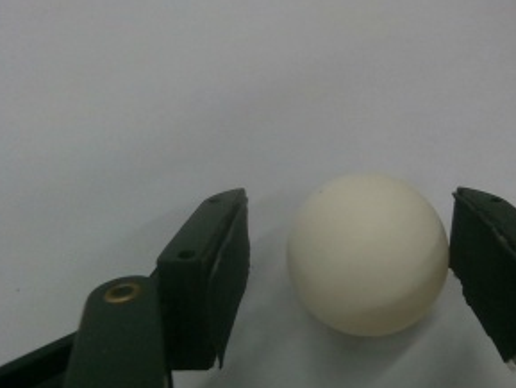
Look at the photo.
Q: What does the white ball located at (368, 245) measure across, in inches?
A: 1.4 inches.
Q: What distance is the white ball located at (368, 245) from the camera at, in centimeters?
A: 8.3 centimeters.
